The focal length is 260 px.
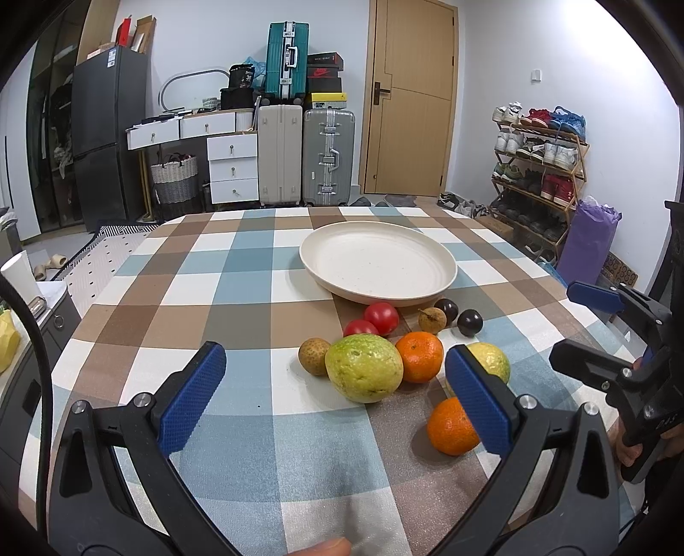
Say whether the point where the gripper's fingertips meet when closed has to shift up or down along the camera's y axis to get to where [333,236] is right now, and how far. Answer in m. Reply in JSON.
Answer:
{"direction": "up", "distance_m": 0.086}

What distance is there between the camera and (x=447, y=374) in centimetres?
9.9

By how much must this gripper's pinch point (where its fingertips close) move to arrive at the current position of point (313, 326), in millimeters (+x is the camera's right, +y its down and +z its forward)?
(-21, 25, 139)

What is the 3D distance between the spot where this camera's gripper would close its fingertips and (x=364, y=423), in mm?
96

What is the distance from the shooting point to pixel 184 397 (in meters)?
0.068

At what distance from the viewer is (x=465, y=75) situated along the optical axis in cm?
200.7

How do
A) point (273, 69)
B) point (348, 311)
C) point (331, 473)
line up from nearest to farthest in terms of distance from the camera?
point (331, 473)
point (348, 311)
point (273, 69)

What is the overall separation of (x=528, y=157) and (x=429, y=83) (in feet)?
4.718

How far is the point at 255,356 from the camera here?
227mm

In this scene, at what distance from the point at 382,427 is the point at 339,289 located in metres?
0.153

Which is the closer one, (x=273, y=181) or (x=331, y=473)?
(x=331, y=473)

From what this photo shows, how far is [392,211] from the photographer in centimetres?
61.6

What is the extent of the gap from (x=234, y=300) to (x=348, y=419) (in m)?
0.192

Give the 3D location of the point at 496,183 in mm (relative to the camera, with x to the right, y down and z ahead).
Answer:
(1268, -666, 1697)

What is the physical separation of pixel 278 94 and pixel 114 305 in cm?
192.2

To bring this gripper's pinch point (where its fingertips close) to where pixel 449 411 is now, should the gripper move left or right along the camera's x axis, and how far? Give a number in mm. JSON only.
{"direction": "right", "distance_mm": 76}

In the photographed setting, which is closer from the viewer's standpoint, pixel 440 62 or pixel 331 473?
pixel 331 473

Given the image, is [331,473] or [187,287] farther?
[187,287]

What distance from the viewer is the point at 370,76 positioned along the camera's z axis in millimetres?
1996

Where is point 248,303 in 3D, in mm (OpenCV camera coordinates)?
(-100, 41, 293)

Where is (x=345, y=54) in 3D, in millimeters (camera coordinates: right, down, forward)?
(100, -1982, 1835)

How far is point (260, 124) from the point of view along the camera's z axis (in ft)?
5.408

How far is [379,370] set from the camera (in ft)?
0.542

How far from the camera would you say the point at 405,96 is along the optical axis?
2.145 metres

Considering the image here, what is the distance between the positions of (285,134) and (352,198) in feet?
3.172

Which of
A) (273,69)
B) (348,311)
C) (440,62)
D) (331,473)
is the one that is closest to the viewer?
(331,473)

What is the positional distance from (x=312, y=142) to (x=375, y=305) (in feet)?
5.989
